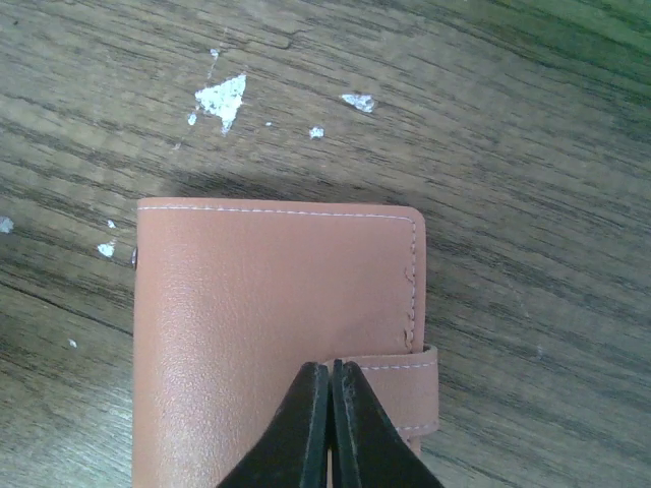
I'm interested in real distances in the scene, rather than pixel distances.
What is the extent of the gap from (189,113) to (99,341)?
7.5 cm

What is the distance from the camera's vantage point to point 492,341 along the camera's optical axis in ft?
0.391

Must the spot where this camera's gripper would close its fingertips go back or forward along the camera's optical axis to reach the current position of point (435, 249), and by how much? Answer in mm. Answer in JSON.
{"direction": "forward", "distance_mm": 25}

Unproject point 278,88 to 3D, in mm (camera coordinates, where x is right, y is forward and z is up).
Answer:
(-14, 123, 48)

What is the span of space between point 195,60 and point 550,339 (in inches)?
5.47

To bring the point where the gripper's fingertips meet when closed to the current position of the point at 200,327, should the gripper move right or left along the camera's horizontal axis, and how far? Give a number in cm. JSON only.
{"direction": "left", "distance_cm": 3.2}

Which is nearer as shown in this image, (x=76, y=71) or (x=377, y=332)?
(x=377, y=332)

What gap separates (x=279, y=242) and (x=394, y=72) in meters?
0.066

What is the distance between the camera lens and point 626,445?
0.118 meters

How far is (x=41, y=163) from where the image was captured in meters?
0.123

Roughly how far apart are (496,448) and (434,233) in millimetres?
67

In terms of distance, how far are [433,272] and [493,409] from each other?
0.045m

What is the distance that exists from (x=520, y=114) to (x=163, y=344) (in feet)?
0.403

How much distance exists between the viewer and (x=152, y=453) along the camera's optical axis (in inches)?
3.93

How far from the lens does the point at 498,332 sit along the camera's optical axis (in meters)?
0.119

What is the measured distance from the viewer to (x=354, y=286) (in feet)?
0.338

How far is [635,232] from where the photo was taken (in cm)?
12.0

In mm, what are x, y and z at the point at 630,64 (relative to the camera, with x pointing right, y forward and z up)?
(95, 122, 56)

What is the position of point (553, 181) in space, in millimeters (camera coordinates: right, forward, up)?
(71, 121, 19)

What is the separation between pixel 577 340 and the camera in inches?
4.69

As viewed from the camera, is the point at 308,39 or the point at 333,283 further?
the point at 308,39

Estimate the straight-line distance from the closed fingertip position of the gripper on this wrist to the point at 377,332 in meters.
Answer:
0.019

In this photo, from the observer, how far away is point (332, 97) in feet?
0.402

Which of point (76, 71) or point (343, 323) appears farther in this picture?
point (76, 71)

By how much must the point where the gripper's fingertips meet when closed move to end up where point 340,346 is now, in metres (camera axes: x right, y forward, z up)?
(0.003, 0.006, 0.008)
